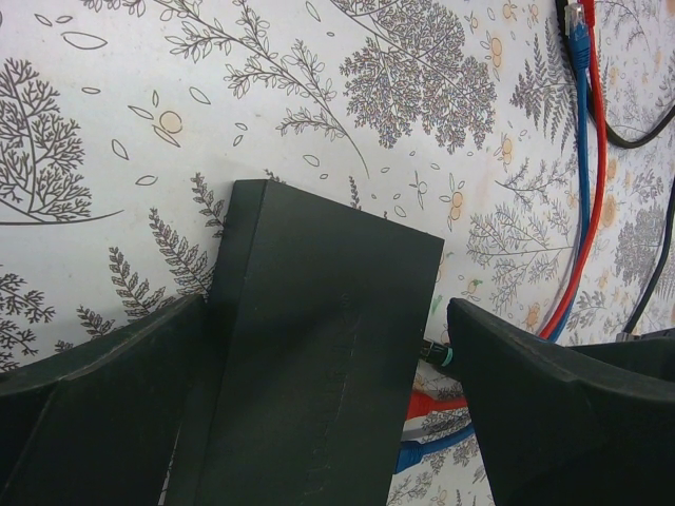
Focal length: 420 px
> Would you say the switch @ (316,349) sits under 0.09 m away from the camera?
No.
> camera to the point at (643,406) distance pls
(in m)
0.057
